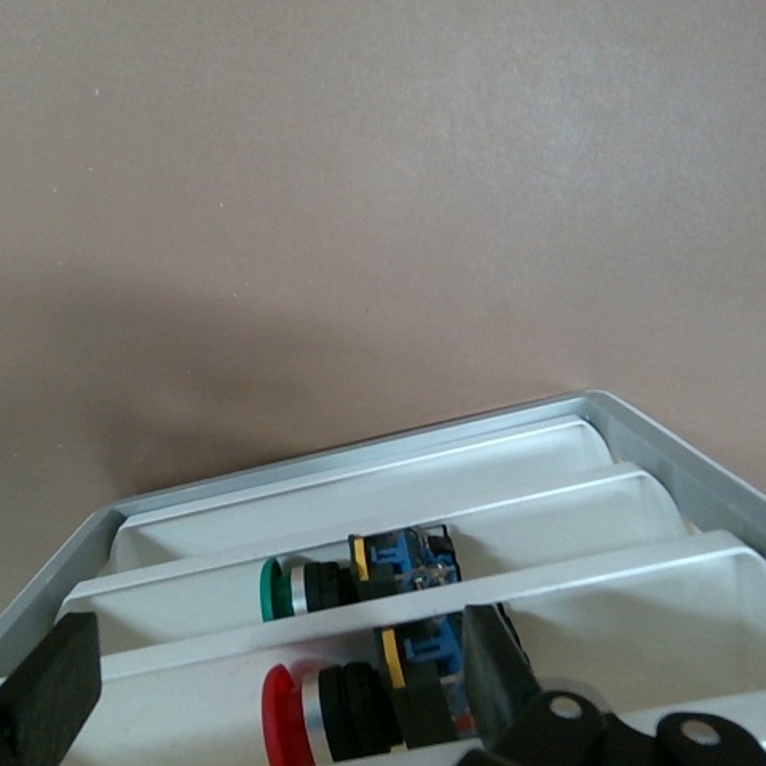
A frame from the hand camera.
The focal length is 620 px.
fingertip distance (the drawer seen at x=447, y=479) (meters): 0.163
